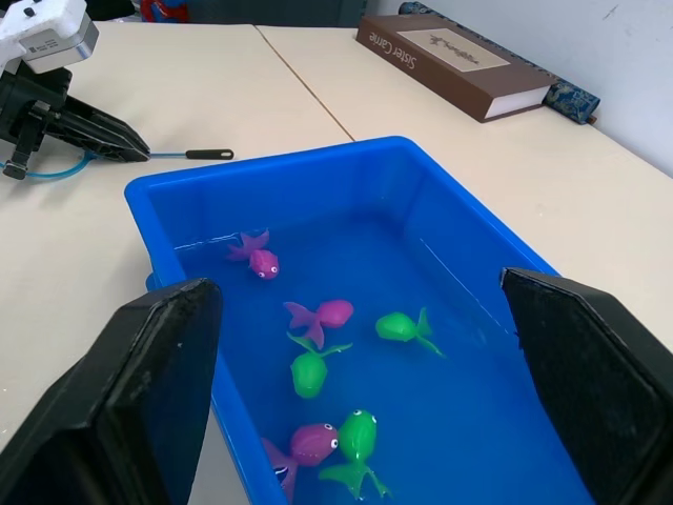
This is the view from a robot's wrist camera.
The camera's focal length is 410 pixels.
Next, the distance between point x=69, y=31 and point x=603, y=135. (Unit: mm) 684
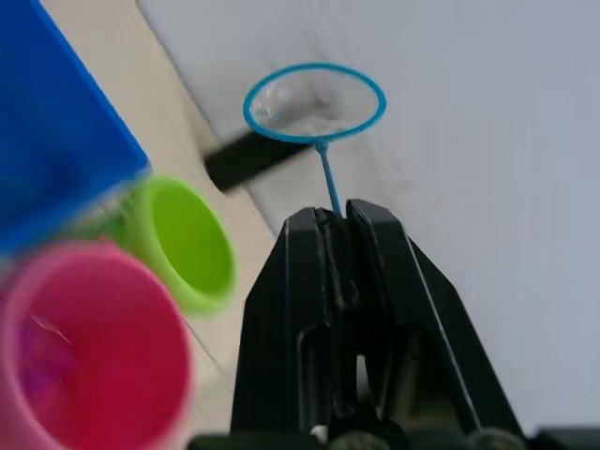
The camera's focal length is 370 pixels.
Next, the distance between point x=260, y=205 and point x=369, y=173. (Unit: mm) 214
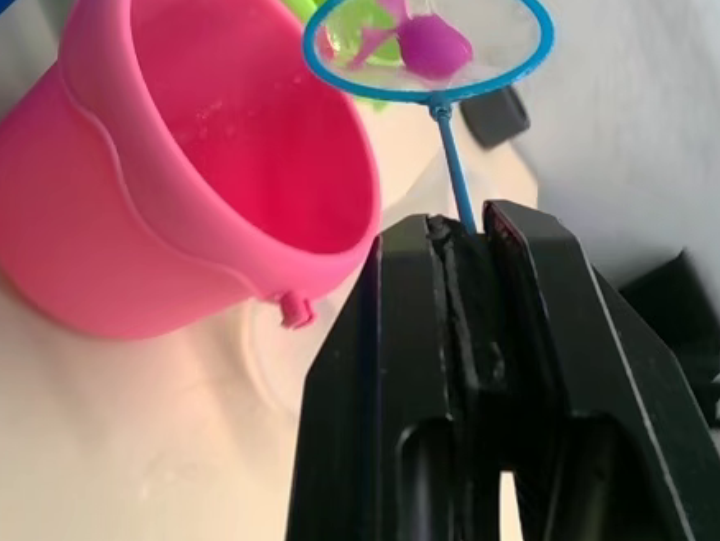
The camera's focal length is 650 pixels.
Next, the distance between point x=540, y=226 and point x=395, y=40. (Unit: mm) 129
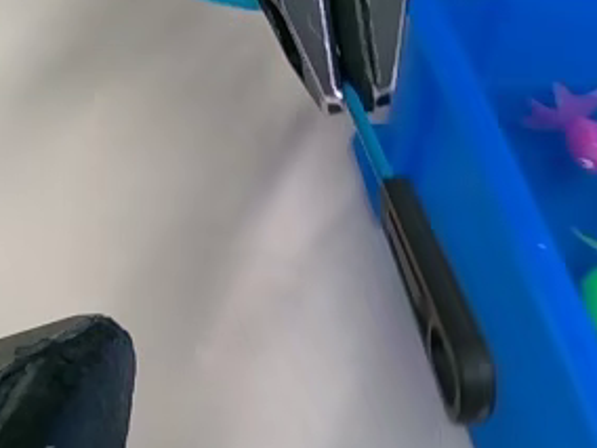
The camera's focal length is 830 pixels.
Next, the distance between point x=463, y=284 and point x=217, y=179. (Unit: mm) 95
